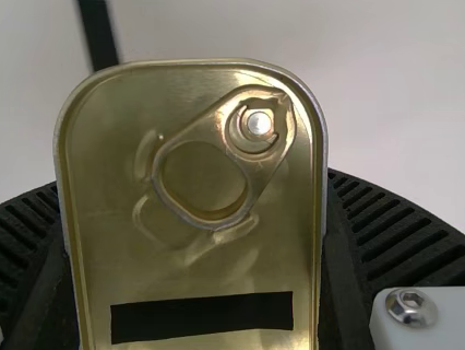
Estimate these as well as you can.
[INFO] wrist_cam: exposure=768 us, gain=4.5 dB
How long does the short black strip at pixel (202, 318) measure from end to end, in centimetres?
3.8
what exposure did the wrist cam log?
768 us
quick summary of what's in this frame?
A gold-coloured metal tin with a ring pull and a black rectangle on its face stands in front of a black ribbed surface, with a pale wall behind and a screwed-down white part at lower right.
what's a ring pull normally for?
It's for lifting and peeling open a can's lid by hand.
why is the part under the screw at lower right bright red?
It isn't red, the part under that screw is white or light grey.
